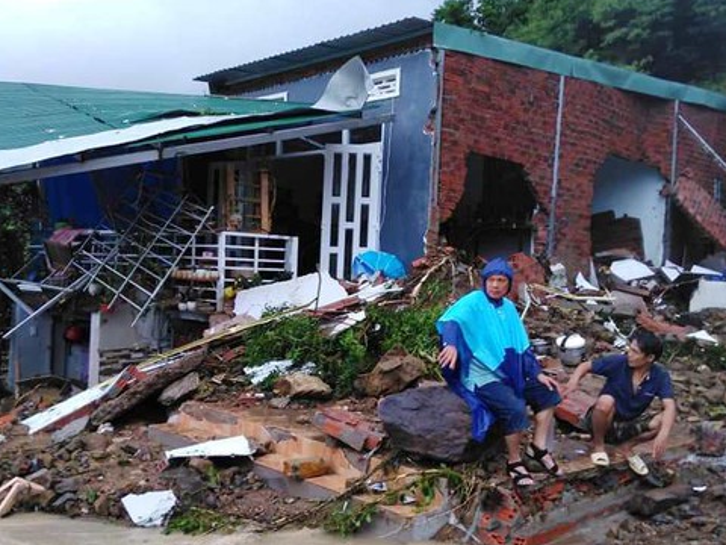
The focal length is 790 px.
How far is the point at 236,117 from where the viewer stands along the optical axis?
32.1 ft

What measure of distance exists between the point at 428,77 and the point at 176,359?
203 inches

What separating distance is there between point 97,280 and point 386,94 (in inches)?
179

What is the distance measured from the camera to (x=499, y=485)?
4712 millimetres

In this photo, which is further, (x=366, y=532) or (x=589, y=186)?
(x=589, y=186)

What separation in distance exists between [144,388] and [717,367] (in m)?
5.96

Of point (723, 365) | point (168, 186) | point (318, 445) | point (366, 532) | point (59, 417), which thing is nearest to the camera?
point (366, 532)

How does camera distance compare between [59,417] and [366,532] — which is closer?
[366,532]

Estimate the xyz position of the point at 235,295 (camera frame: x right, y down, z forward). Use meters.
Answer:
(-1.58, 0.29, 9.68)

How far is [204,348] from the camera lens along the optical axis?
760cm

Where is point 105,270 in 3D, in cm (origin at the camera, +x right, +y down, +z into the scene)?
(-327, -3, 986)

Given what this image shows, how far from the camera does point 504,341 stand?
16.0 feet

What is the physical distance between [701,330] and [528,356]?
591 cm

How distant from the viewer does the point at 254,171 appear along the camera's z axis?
10.9 metres

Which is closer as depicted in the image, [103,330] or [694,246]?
[103,330]

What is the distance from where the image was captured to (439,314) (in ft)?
24.4

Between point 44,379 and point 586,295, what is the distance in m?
8.06

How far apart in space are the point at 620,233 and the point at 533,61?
3.90 m

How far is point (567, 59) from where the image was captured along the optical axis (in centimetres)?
1164

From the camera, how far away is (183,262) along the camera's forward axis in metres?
10.2

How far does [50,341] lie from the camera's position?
41.6ft

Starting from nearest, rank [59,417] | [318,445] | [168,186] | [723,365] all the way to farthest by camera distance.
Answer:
[318,445] → [59,417] → [723,365] → [168,186]

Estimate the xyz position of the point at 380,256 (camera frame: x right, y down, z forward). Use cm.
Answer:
(21, -20, 997)
